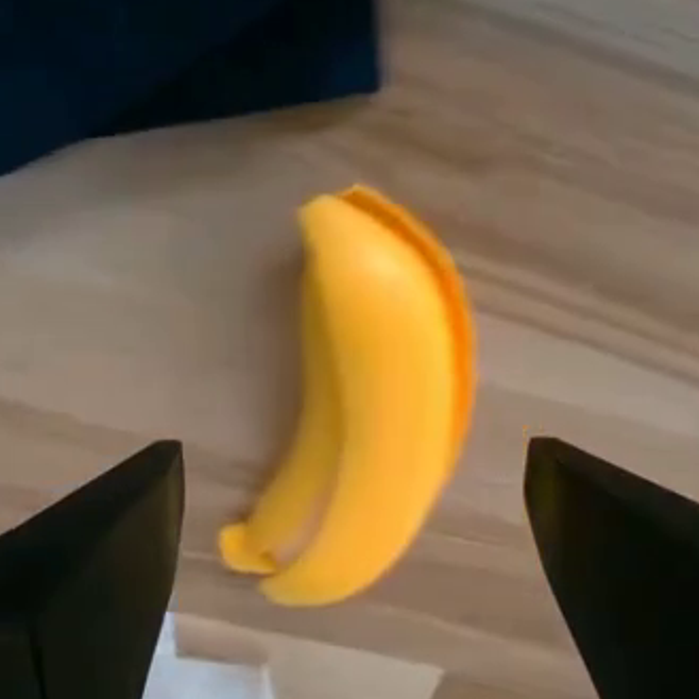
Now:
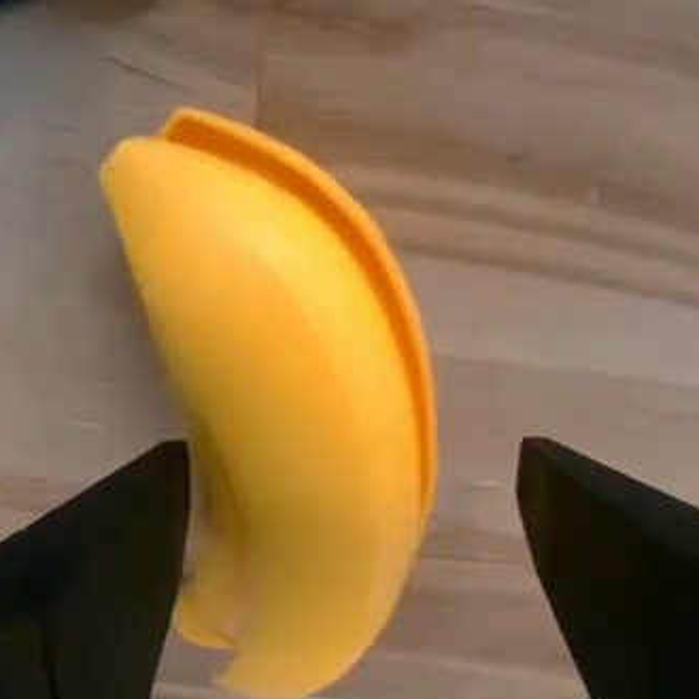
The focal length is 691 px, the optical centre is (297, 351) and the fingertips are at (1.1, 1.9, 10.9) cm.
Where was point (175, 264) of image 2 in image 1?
[348, 283]
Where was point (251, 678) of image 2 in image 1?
[293, 585]
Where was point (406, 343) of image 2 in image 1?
[463, 366]
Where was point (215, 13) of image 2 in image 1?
[367, 139]
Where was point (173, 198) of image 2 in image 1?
[350, 238]
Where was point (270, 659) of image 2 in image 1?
[317, 571]
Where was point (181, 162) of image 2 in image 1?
[356, 216]
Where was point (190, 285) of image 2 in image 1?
[354, 300]
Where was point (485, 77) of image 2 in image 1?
[534, 201]
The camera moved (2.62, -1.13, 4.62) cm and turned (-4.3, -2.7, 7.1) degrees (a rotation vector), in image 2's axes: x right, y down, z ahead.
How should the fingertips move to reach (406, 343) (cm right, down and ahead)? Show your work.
Match in image 1: (463, 366)
Lens distortion: small
With the camera's turn undone = (463, 366) rotated by (4.3, 2.7, -7.1) degrees = (496, 291)
Disparity in x = 496 − 406 = 90 px
Pixels from centre = 496 − 297 = 199 px
Depth = (focal length × move right − pixels from centre × move ahead) ÷ disparity = (691 × 2.62 − 199 × 4.62) ÷ 90 = (1810.42 − 919.38) ÷ 90 = 891.04 ÷ 90 = 9.9 cm
Right of the camera = (x − centre x) × depth ÷ focal length = (406 − 297) × 9.9 ÷ 691 = 1.6 cm
Down from the camera = (y − centre y) × depth ÷ focal length = (343 − 351) × 9.9 ÷ 691 = -0.1 cm
Offset = (right, down, depth) − fingertips = (1.6, -0.1, 9.9) − (1.1, 1.9, 10.9) = (0.5, -2.0, -1.0) cm
Is that point where the fingertips would close? no
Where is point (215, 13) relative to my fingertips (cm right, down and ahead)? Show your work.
Match in image 1: (367, 139)
Lens distortion: small
With the camera's turn undone = (367, 139) rotated by (4.3, 2.7, -7.1) degrees = (371, 70)
Disparity in x = 371 − 215 = 156 px
Pixels from centre = 371 − 297 = 74 px
Depth = (focal length × move right − pixels from centre × move ahead) ÷ disparity = (691 × 2.62 − 74 × 4.62) ÷ 156 = (1810.42 − 341.88) ÷ 156 = 1468.54 ÷ 156 = 9.4 cm
Right of the camera = (x − centre x) × depth ÷ focal length = (215 − 297) × 9.4 ÷ 691 = -1.1 cm
Down from the camera = (y − centre y) × depth ÷ focal length = (13 − 351) × 9.4 ÷ 691 = -4.6 cm
Offset = (right, down, depth) − fingertips = (-1.1, -4.6, 9.4) − (1.1, 1.9, 10.9) = (-2.2, -6.5, -1.5) cm
Is that point where the fingertips would close? no
